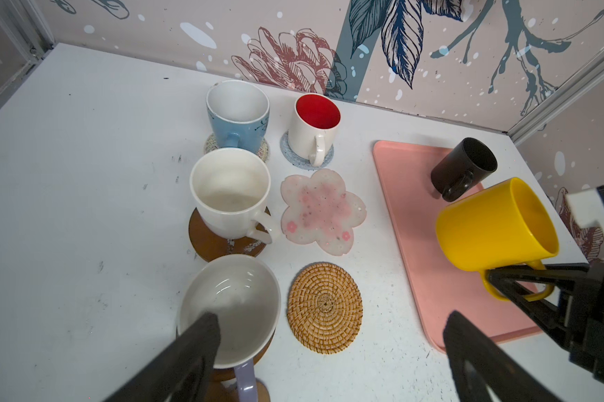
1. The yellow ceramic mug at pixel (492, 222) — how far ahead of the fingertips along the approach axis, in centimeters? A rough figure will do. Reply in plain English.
To be level with the yellow ceramic mug at pixel (492, 222), the gripper must still advance 14 cm.
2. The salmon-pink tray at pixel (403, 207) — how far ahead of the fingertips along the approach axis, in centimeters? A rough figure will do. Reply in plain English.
To be level with the salmon-pink tray at pixel (403, 207), the gripper must still advance 33 cm.
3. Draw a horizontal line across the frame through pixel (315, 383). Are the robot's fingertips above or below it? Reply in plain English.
In the frame, the robot's fingertips are above pixel (315, 383).
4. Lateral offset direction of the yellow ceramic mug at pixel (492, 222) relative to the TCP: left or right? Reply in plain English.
The lateral correction needed for the yellow ceramic mug at pixel (492, 222) is to the right.
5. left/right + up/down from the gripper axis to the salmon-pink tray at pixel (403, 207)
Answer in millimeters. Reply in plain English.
Aligning the claw with the salmon-pink tray at pixel (403, 207) in the end effector's frame takes 147 mm right and 150 mm down.
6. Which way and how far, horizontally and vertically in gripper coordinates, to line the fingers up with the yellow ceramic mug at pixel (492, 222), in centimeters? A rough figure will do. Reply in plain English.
Aligning the claw with the yellow ceramic mug at pixel (492, 222) in the gripper's frame takes 17 cm right and 5 cm down.
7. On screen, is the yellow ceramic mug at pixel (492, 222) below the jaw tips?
No.
